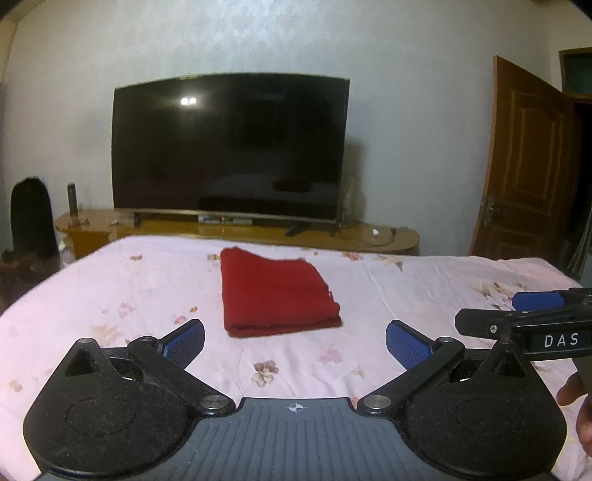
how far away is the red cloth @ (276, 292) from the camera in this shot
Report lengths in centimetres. 55.4cm
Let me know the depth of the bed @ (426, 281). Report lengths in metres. 0.789m
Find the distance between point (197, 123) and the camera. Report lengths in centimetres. 113.2cm
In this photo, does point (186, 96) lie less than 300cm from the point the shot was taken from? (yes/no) yes
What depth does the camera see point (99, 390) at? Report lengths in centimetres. 5.4cm
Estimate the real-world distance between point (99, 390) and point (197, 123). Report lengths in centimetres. 132.5cm
